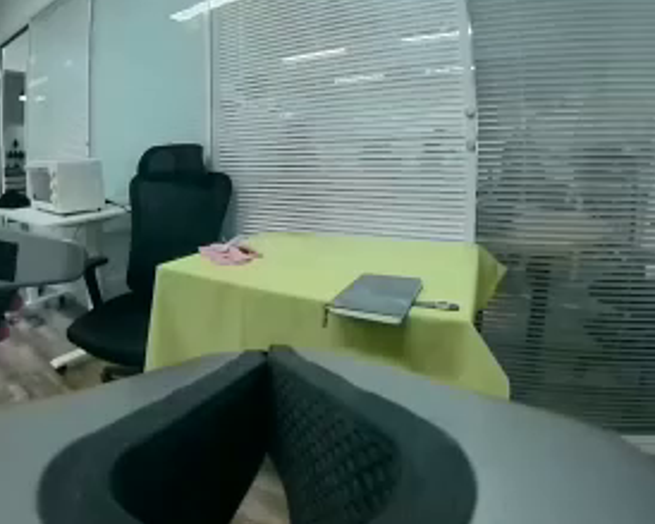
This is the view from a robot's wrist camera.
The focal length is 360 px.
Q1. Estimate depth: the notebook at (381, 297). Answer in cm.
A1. 72.1 cm

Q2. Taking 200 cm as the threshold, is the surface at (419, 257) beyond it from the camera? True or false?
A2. False

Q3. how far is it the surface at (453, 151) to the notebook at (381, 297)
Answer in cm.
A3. 65.4 cm

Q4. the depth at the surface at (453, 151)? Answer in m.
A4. 1.122 m

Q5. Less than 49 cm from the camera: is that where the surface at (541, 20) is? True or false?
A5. False

